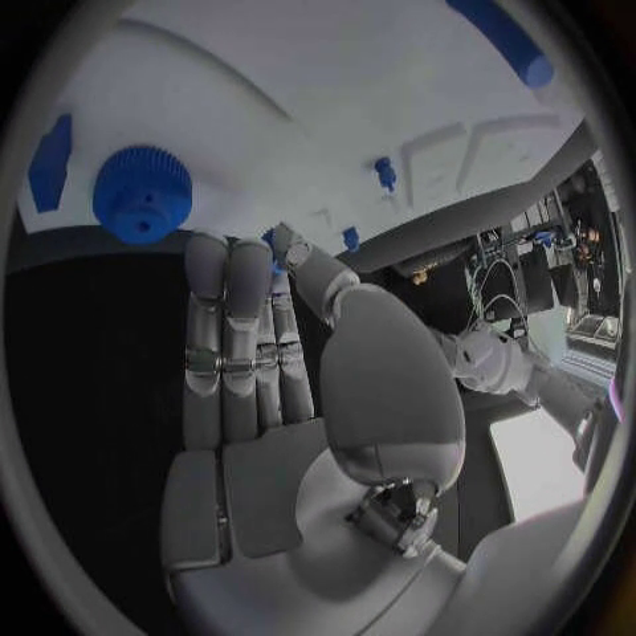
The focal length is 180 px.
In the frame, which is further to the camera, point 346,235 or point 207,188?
point 346,235

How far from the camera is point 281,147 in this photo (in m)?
0.086

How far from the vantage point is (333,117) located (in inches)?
2.87

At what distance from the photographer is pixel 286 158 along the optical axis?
95 mm

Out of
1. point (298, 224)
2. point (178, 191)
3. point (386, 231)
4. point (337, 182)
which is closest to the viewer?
point (178, 191)

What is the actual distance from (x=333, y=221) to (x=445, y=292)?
8.538 feet

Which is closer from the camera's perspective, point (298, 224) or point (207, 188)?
point (207, 188)

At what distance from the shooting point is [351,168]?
117 millimetres

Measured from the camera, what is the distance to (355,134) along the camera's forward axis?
0.087 m

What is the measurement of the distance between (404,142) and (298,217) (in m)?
0.111

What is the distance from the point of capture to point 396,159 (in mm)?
111

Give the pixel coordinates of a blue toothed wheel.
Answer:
[142, 195]

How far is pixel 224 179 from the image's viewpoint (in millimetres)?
94

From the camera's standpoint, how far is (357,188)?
5.68 inches

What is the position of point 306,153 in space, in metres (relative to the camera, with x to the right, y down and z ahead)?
(-0.004, -0.084, 0.095)

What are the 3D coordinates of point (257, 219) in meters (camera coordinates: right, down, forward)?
(-0.051, -0.073, 0.150)

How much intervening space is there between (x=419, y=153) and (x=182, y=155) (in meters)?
0.155

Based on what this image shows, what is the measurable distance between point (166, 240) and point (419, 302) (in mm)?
2708
